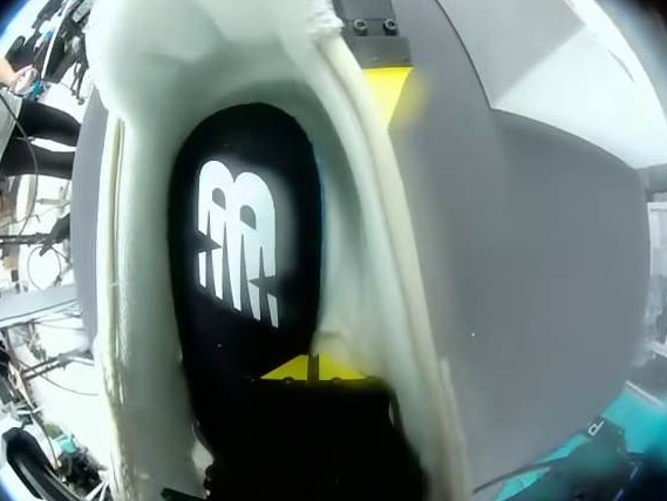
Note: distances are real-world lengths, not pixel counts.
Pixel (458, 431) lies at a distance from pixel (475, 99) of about 8.7 in.
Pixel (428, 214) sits 4.8 in from the camera.
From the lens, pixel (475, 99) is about 4.6 in away.
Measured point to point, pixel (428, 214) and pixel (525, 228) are 2.7 in apart.
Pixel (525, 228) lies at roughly 4.7 in from the camera.
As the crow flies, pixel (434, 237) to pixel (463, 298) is 1.5 in.
